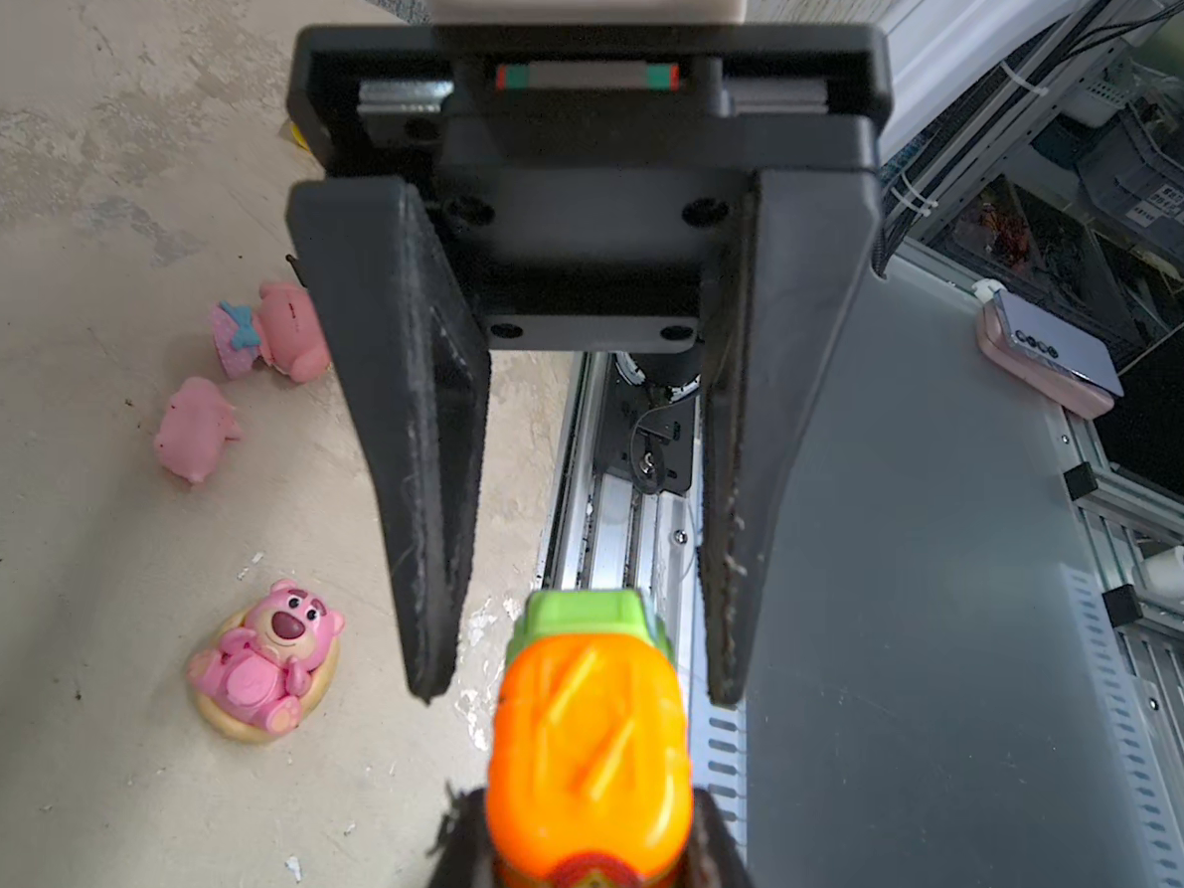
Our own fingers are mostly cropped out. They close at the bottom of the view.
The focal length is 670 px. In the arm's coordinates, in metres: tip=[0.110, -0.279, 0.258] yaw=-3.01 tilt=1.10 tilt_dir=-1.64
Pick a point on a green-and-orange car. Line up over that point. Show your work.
Green-and-orange car: at (588, 757)
Spot straight below the gripper: (598, 830)
Gap right in the picture ≈ -0.008 m
Gap up in the picture ≈ 0.005 m
Picture right, in the arm's axes = (cos(yaw), sin(yaw)) = (cos(-3.01), sin(-3.01)) = (-0.991, -0.131)
Picture up, in the arm's axes = (-sin(yaw), cos(yaw)) = (0.131, -0.991)
Move = gap right × picture right + gap up × picture up = -0.008 × (-0.991, -0.131) + 0.005 × (0.131, -0.991) = (0.009, -0.004) m
New position = tip + move = (0.110, -0.279) + (0.009, -0.004) = (0.119, -0.283) m
Distance to move = √(0.009² + (-0.004)²) = 0.010 m
Lined up to begin with (within 0.02 m)? 0.010 < 0.02, so yes
